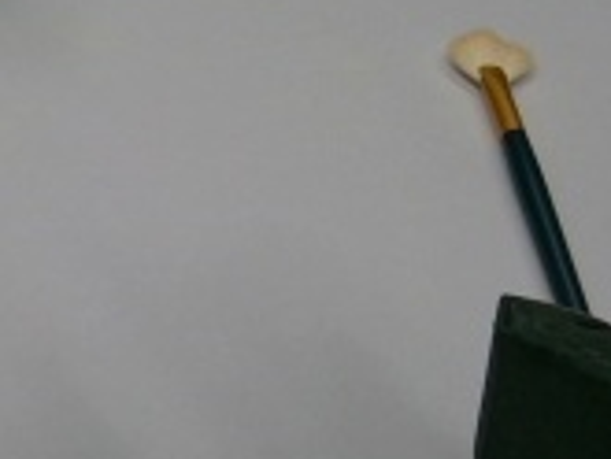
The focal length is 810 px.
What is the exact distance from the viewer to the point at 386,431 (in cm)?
18.3

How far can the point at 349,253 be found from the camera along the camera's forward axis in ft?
0.728

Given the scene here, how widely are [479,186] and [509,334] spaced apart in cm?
15.1

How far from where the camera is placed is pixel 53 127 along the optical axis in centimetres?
25.3

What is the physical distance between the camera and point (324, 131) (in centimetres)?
25.9

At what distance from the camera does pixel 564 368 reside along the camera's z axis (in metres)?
0.090

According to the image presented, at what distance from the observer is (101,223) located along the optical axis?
0.729 feet

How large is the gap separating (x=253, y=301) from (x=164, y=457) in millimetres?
50

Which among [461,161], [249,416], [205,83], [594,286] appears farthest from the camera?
[205,83]

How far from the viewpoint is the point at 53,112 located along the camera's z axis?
0.259 meters

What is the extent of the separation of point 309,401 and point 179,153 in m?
0.095

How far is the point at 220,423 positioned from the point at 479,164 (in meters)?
0.117

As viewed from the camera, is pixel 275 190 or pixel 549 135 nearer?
pixel 275 190

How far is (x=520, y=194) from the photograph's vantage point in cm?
24.4

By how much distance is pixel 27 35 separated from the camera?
292 mm

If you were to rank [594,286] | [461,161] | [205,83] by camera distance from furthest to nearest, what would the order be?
[205,83], [461,161], [594,286]

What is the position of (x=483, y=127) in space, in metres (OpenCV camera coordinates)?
(0.052, -0.031, 0.266)

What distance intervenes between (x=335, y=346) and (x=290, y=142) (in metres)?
0.079

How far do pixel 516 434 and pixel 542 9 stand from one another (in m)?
0.250

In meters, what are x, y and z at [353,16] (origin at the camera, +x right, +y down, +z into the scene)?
(0.016, -0.077, 0.309)

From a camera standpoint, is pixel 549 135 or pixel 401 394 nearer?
pixel 401 394

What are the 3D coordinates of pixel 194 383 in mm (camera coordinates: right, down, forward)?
(-26, 36, 187)

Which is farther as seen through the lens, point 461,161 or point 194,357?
point 461,161
